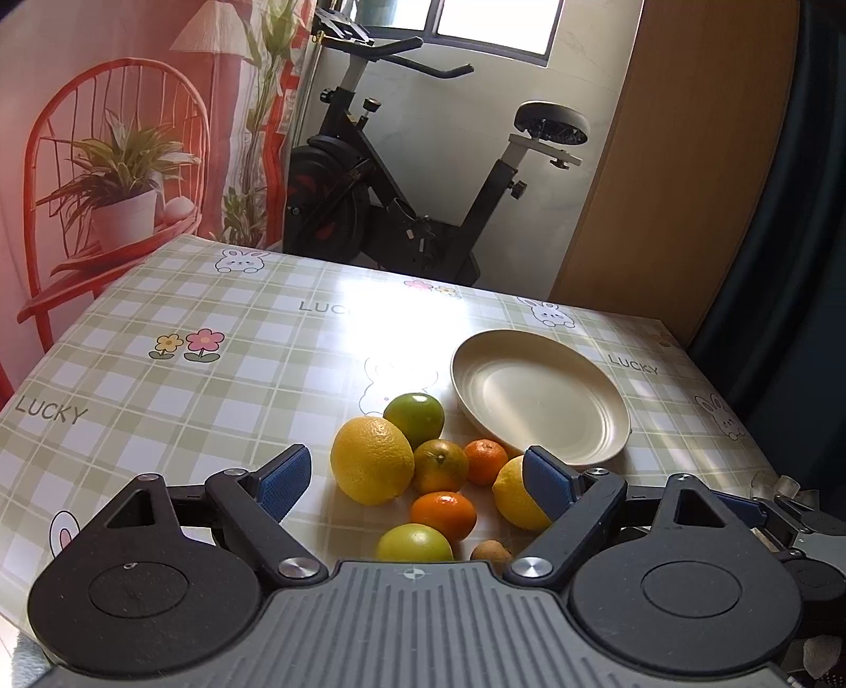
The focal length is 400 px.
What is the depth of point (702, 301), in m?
0.608
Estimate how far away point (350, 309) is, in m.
0.460
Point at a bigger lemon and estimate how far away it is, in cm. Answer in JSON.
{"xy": [371, 457], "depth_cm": 23.9}
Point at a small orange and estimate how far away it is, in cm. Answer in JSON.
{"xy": [448, 512], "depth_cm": 23.5}
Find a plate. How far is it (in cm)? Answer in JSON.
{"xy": [524, 388], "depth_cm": 40.1}
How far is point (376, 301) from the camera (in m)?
0.488
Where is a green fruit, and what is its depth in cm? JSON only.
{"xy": [412, 541], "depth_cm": 20.5}
